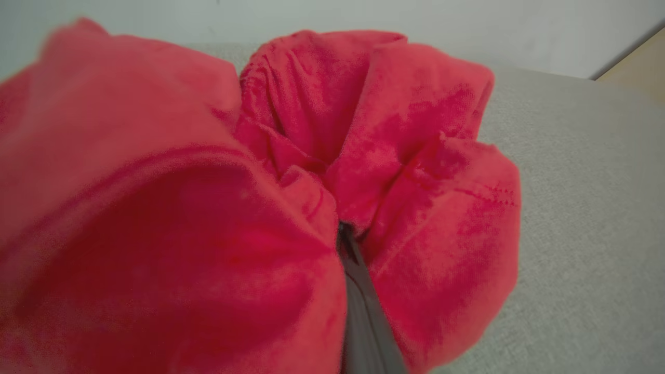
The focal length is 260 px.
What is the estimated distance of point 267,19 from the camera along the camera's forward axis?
363 millimetres

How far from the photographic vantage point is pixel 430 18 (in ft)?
1.379

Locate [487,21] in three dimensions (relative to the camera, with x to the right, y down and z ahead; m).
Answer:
(0.287, -0.340, 0.447)

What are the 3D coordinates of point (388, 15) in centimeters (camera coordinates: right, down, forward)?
(9.4, -30.9, 40.1)

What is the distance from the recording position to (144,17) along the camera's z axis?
0.315 meters

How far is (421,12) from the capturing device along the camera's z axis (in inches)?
16.02

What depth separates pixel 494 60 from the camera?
531 mm

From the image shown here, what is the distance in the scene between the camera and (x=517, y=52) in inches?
20.70

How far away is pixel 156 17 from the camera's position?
0.320m

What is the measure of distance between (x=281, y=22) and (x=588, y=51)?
28.60 inches

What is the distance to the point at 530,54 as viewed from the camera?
538mm

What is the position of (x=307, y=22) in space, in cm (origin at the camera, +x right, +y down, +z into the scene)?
(-3.4, -28.2, 38.1)

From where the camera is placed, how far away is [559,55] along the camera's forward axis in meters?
0.563
